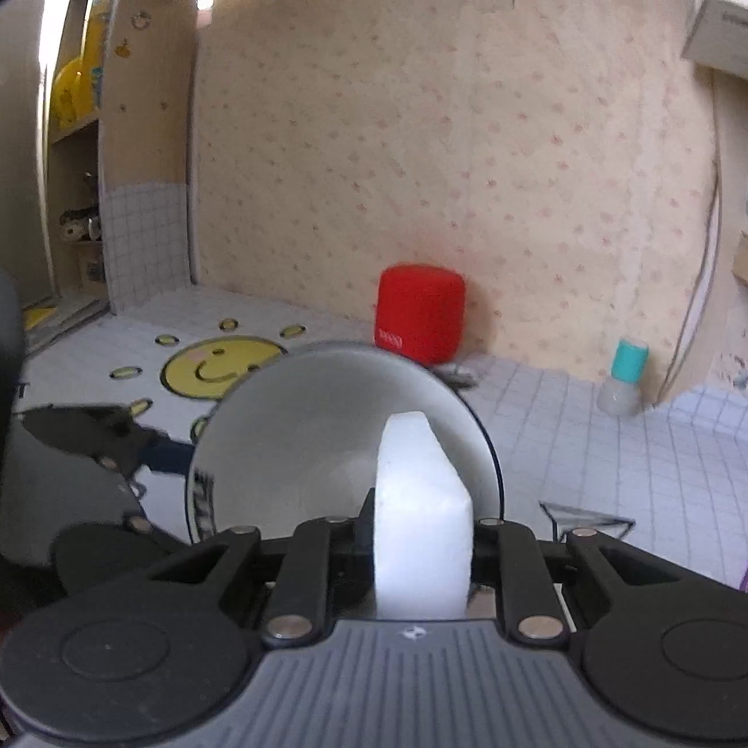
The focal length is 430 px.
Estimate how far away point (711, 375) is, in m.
0.301
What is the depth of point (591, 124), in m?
0.268
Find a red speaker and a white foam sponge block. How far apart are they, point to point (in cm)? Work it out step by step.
Red speaker: at (420, 300), depth ≈ 34.1 cm
White foam sponge block: at (423, 507), depth ≈ 8.1 cm
Difference in the image plane ≈ 10.2 cm
Depth difference = 34.1 − 8.1 = 26.0 cm
Straight-line distance = √(difference in the image plane² + depth difference²) = √(10.2² + 26.0²) = 27.9 cm
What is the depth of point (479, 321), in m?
0.400
